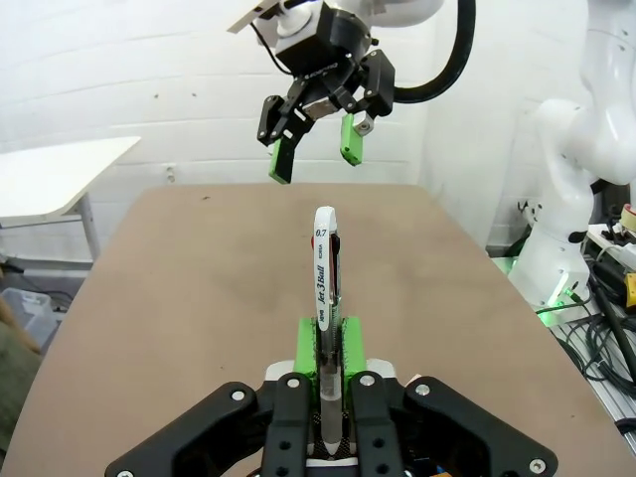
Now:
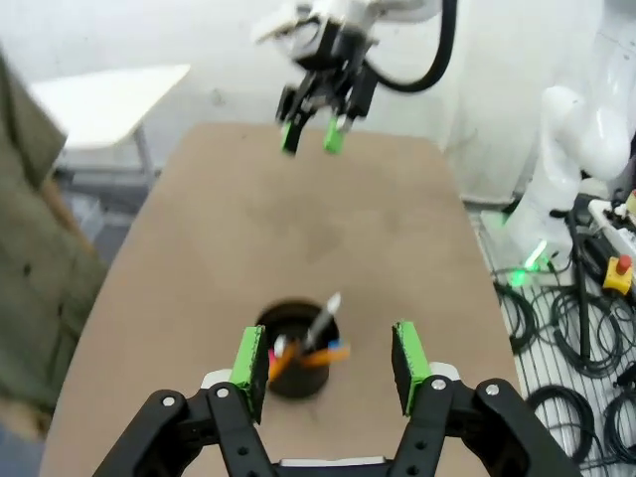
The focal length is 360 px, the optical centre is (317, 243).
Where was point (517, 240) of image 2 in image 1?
[535, 279]
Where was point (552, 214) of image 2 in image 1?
[571, 238]
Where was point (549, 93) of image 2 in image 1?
[544, 109]
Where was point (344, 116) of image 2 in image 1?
[362, 114]
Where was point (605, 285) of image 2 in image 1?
[629, 304]
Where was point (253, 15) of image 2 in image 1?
[204, 86]
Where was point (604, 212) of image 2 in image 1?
[603, 233]
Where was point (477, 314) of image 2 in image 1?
[544, 363]
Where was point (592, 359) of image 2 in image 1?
out of view
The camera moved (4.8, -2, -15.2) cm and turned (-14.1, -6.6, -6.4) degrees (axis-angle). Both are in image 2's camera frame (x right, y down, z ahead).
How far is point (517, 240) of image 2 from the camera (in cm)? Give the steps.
Match in image 1: (535, 279)
Lens distortion: too large to triangulate
Depth: about 71.0 cm
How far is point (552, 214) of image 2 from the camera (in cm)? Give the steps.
Match in image 1: (571, 238)
Lens distortion: too large to triangulate
Depth: about 62.6 cm
